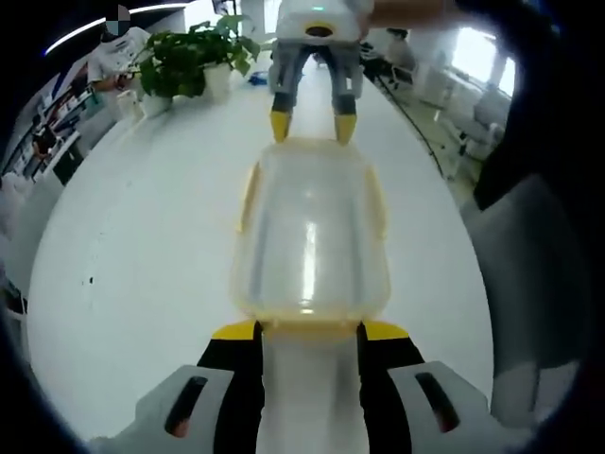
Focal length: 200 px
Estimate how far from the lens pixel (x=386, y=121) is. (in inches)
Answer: About 15 in.
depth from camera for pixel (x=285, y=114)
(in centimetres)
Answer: The camera is 19 cm from pixel (x=285, y=114).
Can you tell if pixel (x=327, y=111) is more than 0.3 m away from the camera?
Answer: yes
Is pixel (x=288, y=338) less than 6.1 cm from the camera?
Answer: no
